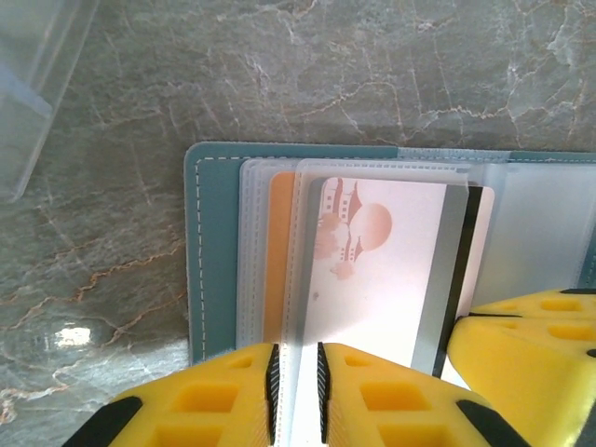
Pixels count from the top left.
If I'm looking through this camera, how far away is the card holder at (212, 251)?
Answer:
about 90 millimetres
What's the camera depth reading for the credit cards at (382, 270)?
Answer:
about 101 millimetres
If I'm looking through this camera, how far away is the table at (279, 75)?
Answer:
about 90 millimetres
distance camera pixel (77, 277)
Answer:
about 87 millimetres
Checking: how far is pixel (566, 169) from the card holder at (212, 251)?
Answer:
about 121 millimetres
